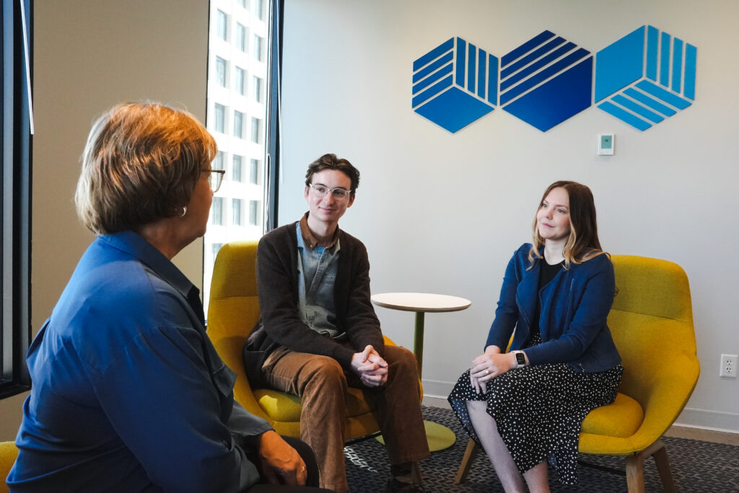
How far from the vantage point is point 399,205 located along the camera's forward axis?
377 cm

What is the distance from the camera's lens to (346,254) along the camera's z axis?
2543mm

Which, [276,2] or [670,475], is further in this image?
[276,2]

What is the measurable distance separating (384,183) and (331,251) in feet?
4.47

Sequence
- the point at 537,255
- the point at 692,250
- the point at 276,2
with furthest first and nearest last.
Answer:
the point at 276,2 > the point at 692,250 > the point at 537,255

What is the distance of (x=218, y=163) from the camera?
3.50m

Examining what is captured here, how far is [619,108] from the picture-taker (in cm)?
336

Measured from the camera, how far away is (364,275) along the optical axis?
8.51 ft

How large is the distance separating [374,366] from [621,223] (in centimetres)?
189

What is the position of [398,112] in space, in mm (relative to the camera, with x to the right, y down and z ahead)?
(176, -811, 3752)

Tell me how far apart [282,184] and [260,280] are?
1.72 m

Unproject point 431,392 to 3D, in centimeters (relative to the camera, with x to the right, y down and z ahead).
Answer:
(38, 88, 377)

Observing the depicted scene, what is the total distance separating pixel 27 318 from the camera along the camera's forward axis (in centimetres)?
218

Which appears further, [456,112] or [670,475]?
[456,112]

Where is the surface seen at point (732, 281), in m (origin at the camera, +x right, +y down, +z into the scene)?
(1.89, 0.18, 3.24)

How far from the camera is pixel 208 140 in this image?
3.71ft

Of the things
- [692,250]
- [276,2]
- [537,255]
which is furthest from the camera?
[276,2]

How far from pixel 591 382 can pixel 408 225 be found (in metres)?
1.69

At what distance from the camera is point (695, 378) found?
2.25m

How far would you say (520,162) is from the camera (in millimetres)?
3541

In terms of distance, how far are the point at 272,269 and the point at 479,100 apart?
185 cm

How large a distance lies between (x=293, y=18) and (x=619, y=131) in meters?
2.10

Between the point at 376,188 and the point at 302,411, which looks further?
the point at 376,188
